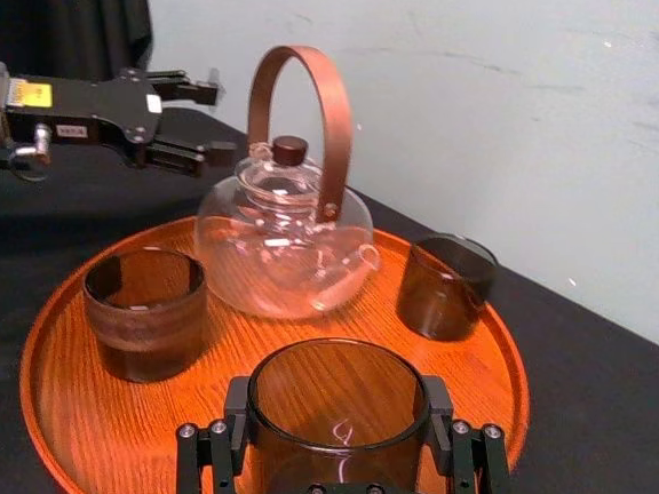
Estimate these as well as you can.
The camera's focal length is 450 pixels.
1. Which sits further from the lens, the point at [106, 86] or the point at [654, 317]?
the point at [654, 317]
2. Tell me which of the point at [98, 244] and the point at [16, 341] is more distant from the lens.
the point at [98, 244]
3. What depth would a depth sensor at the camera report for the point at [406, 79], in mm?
503 millimeters
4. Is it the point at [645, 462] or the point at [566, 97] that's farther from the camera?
the point at [566, 97]
